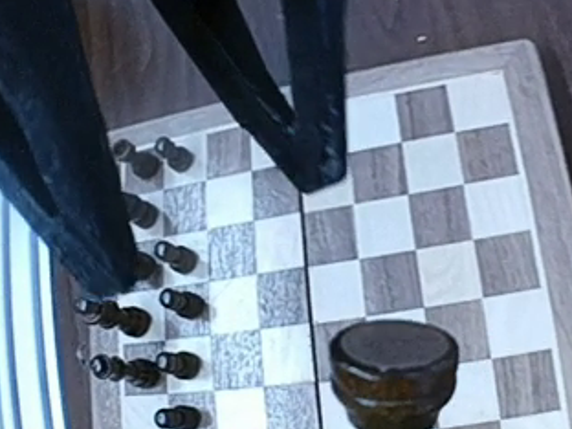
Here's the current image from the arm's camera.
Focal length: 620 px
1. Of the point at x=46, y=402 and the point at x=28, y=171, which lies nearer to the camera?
the point at x=28, y=171
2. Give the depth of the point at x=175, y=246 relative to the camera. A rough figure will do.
354mm
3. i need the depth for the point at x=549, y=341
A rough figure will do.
278mm
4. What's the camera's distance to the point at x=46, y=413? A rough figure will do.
391mm
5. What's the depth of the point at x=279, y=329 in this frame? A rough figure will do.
326mm
